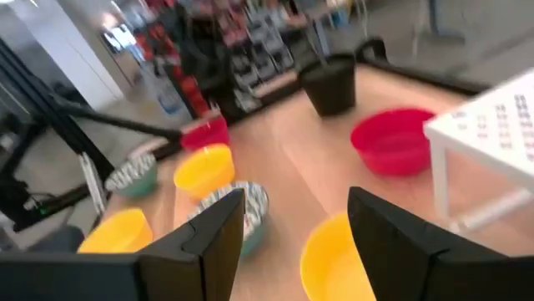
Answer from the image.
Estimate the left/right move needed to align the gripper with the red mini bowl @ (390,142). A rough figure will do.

Should be 0.18 metres to the right.

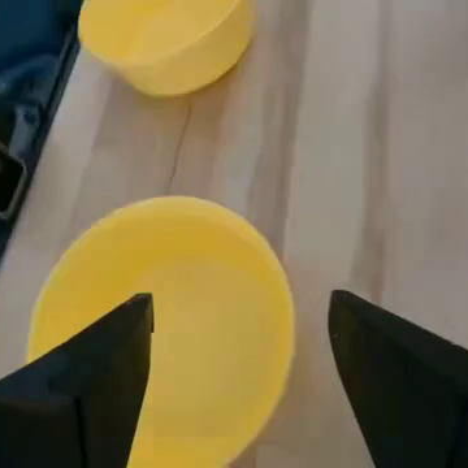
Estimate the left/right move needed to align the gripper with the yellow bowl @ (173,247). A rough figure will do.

Should be 0.02 metres to the left.

